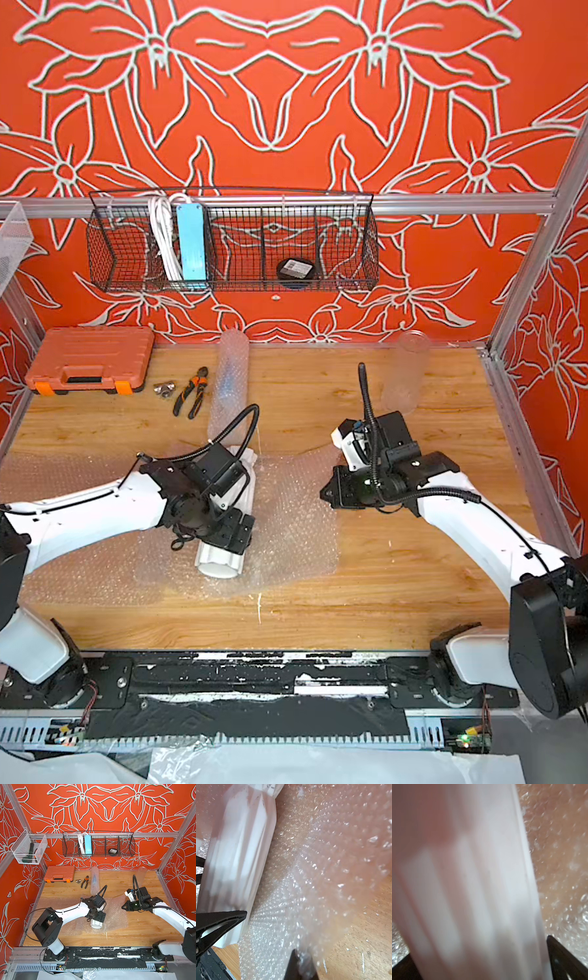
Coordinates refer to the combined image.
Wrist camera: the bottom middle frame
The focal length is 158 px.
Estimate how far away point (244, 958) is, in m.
0.278
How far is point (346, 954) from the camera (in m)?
0.190
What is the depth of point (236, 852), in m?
0.211
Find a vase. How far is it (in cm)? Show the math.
Pixel: (246, 828)
Edge pixels: (208, 846), (265, 862)
Size in pixels = √((265 - 208)² + (862 - 846)²) = 59 px
True size ≈ 8.1 cm
Depth = focal length · true size / size in pixels = 158 · 8.1 / 59 = 21.7 cm
